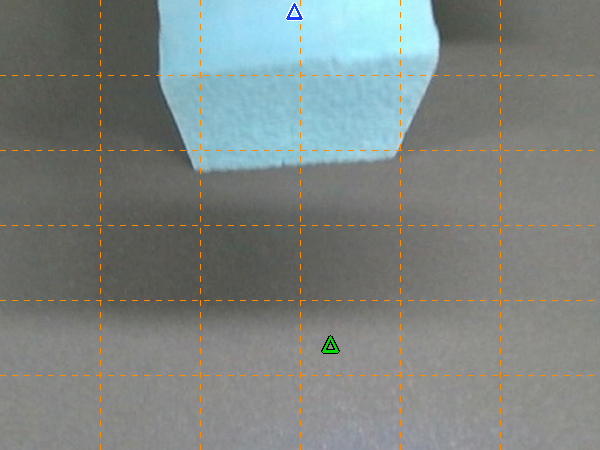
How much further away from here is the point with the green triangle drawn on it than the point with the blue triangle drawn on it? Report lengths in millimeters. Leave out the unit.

42

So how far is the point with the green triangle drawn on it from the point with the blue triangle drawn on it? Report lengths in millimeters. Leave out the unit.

86

